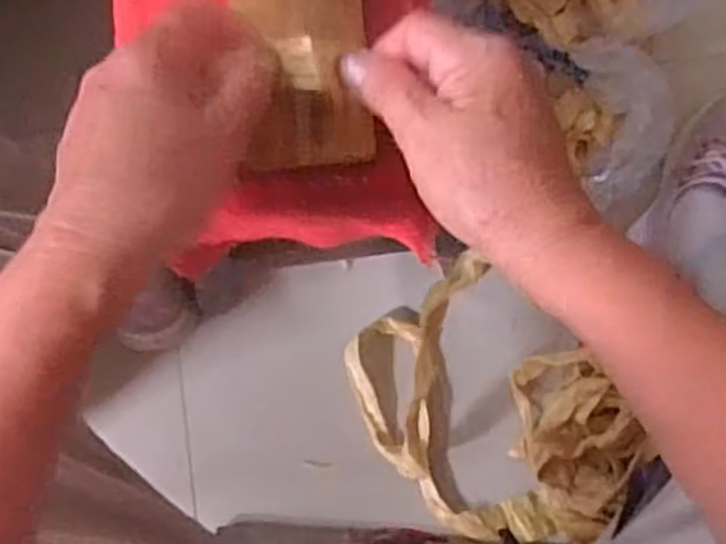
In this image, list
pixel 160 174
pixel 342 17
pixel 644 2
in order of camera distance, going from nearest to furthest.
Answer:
pixel 160 174 < pixel 342 17 < pixel 644 2

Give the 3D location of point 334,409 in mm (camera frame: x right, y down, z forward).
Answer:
(-25, 128, 839)

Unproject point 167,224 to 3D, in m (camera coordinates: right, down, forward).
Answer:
(-0.069, -0.017, 0.328)

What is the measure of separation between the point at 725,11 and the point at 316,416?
22.21 inches

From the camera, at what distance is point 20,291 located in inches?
12.19

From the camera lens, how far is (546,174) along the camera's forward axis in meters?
0.335

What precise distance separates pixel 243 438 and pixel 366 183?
1.547ft

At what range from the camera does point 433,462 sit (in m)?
0.817

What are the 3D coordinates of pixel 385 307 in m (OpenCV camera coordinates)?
(0.022, 0.033, 0.839)

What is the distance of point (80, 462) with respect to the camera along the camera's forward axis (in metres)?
0.441

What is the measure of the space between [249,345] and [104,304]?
20.84 inches

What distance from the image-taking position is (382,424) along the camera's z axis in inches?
32.18

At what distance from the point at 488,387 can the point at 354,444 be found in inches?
5.34

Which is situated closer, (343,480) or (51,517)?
(51,517)

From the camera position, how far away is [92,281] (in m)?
0.311

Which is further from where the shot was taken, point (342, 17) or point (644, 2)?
point (644, 2)

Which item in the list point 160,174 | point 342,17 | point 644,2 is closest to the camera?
point 160,174

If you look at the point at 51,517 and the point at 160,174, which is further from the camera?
the point at 51,517

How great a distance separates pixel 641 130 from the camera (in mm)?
786

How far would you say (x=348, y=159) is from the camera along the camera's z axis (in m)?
0.408

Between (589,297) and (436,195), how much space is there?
0.070 metres

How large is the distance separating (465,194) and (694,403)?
114 millimetres

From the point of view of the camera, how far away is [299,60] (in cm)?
37.5
